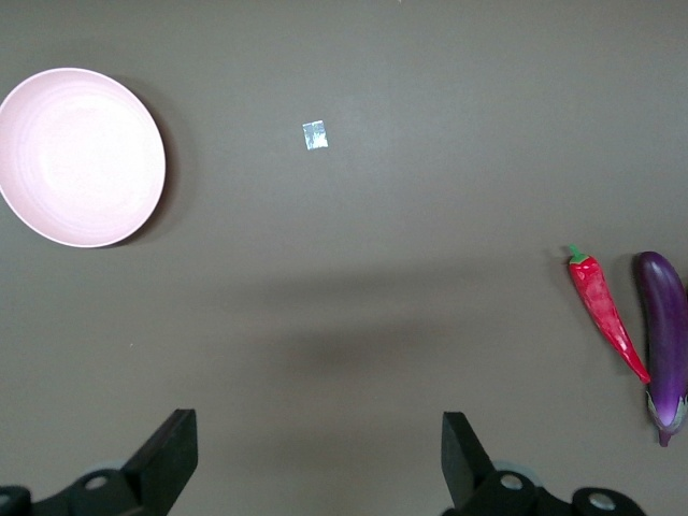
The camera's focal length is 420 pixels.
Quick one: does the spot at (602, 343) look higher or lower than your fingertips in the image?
higher
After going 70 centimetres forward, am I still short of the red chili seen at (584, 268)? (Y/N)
N
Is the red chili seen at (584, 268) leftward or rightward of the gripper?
right
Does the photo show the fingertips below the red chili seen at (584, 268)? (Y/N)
Y
